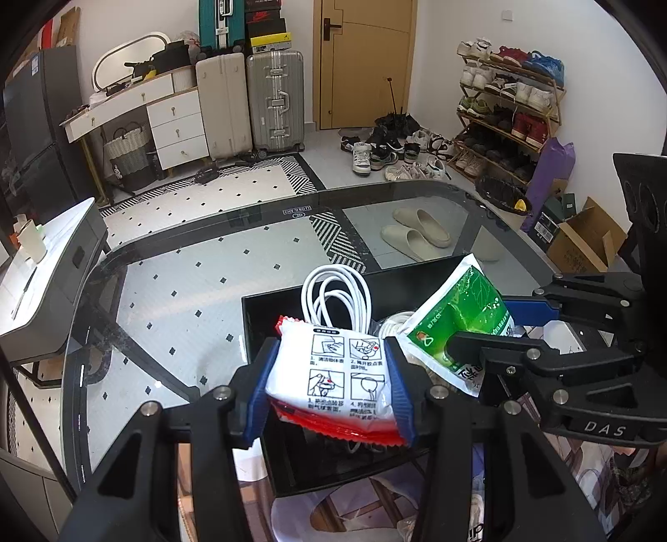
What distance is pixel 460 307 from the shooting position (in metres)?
0.124

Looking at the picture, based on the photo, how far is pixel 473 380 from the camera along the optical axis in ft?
0.416

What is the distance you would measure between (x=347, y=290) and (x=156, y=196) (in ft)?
5.282

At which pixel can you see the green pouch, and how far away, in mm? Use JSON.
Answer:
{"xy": [455, 325], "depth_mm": 125}

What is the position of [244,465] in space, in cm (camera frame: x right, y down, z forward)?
(-6.3, 13.5, 13.9)

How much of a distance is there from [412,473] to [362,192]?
0.394 m

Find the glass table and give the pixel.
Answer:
(175, 292)

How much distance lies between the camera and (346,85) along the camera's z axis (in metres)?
1.718

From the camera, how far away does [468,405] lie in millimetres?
67

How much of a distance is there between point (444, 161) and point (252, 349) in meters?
1.892

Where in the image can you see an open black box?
(275,317)

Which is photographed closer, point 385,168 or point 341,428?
point 341,428

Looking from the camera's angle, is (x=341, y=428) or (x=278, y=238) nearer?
(x=341, y=428)

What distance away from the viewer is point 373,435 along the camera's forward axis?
89 millimetres

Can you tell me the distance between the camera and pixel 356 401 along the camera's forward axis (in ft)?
0.290

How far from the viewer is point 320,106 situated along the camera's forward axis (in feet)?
5.956

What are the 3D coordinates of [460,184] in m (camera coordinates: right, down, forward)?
(0.798, -0.577, 1.372)

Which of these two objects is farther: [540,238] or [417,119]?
[417,119]

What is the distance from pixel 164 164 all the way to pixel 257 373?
5.864ft

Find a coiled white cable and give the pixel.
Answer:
(338,296)

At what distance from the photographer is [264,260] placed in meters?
0.309

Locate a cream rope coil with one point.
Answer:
(392, 321)

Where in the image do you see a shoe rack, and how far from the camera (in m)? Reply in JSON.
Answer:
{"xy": [509, 109], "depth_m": 1.001}
